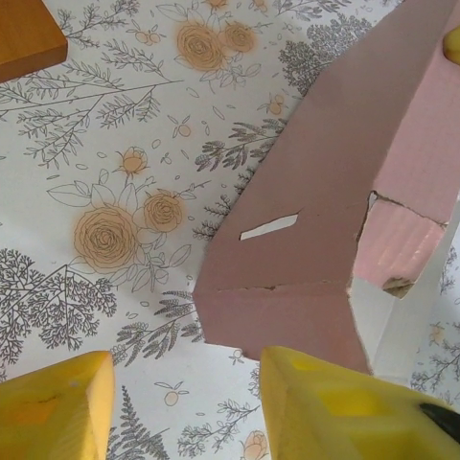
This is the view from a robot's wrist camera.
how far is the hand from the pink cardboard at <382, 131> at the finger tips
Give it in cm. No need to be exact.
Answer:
13
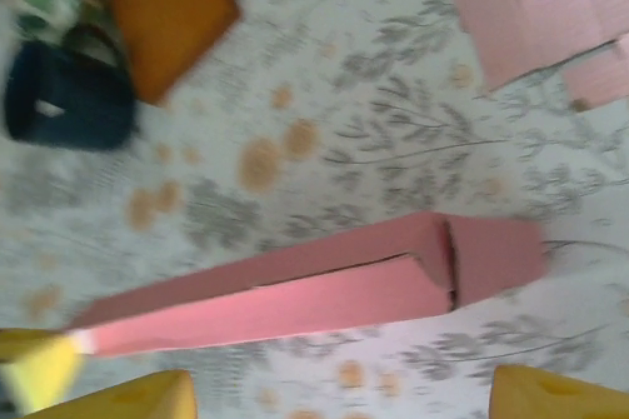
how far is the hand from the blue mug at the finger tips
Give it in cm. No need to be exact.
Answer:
39
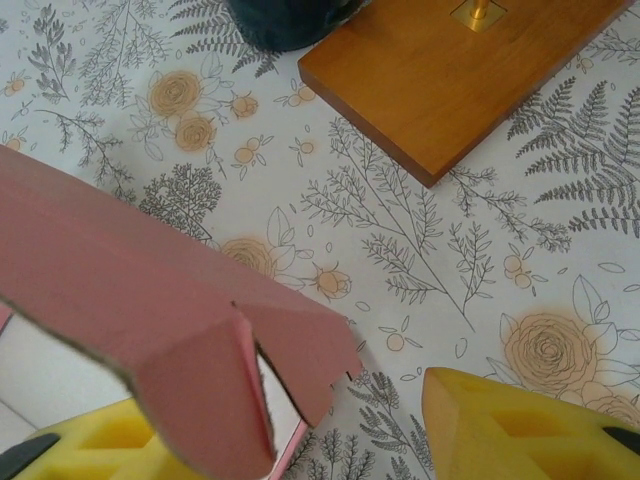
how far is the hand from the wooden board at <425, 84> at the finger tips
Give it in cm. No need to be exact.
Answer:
20
